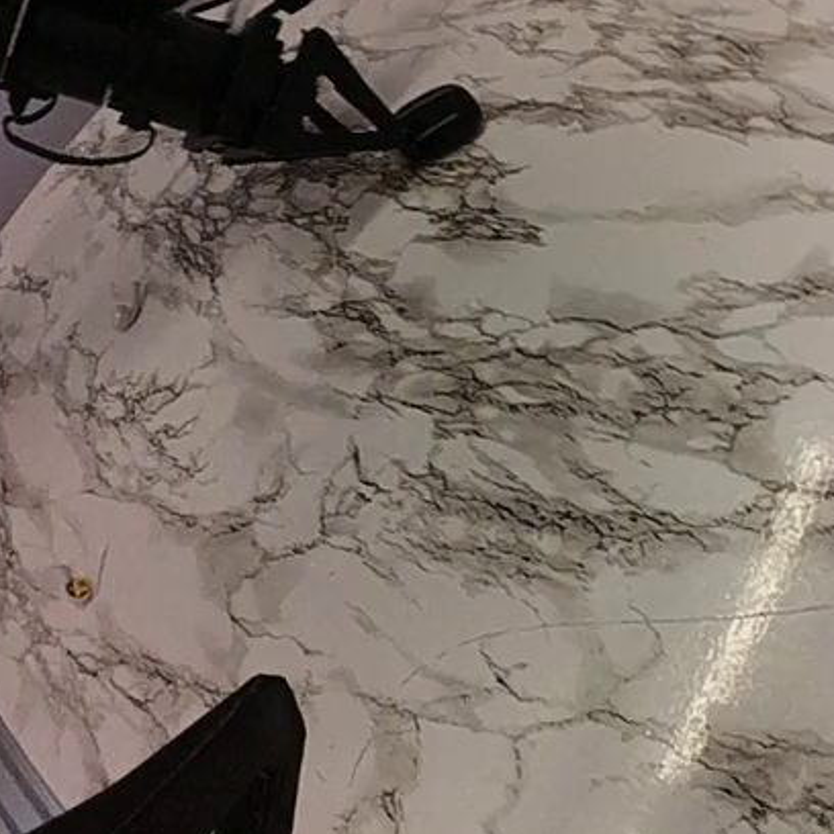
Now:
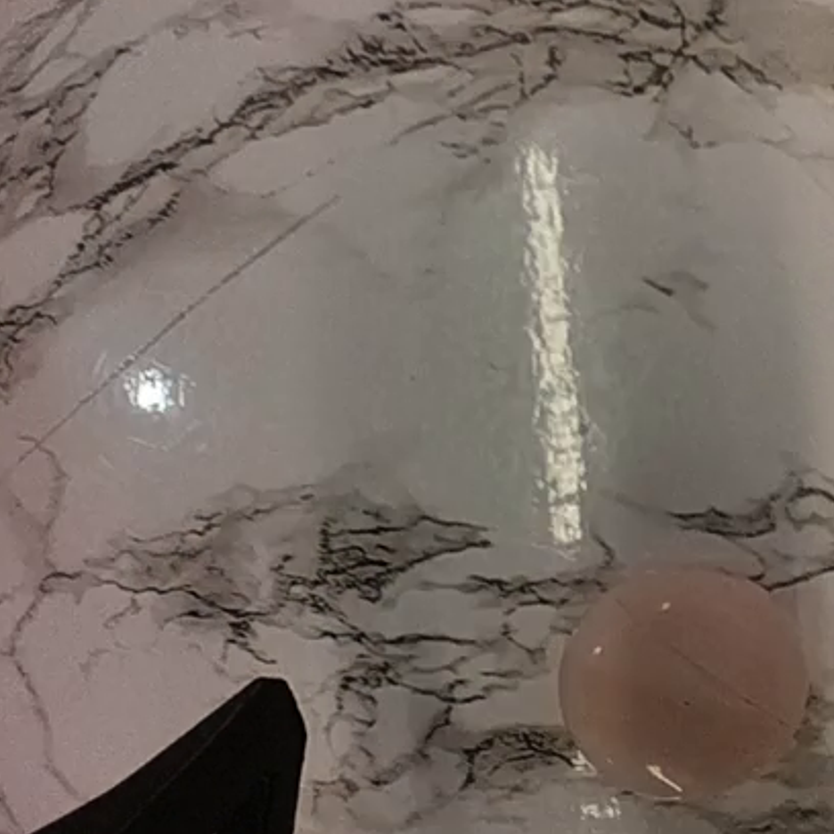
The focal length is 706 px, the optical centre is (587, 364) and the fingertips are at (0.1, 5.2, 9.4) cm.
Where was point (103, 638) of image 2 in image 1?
[629, 772]
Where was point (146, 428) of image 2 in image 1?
[758, 664]
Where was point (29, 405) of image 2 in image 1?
[651, 590]
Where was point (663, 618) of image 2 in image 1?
out of view
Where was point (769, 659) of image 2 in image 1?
out of view
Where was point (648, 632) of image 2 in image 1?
out of view
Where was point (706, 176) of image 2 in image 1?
out of view
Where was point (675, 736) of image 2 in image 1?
out of view
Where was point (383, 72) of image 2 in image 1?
out of view
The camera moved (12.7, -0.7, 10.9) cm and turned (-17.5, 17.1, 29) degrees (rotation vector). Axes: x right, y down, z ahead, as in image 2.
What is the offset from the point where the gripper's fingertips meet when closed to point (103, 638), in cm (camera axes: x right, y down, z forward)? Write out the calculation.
Match in image 1: (629, 772)
Lens distortion: too large to triangulate
Depth by eye ≈ 14.9 cm
Right of the camera ≈ -13.0 cm
Down from the camera ≈ 7.4 cm
Offset = (right, down, depth) − fingertips = (-13.0, 7.4, 14.9) − (0.1, 5.2, 9.4) = (-13.1, 2.2, 5.5) cm
Between the fingers? no
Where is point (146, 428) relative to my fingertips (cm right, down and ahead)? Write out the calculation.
Match in image 1: (758, 664)
Lens distortion: too large to triangulate
Depth by eye ≈ 15.5 cm
Right of the camera ≈ -11.2 cm
Down from the camera ≈ 1.6 cm
Offset = (right, down, depth) − fingertips = (-11.2, 1.6, 15.5) − (0.1, 5.2, 9.4) = (-11.3, -3.6, 6.1) cm
Between the fingers? no
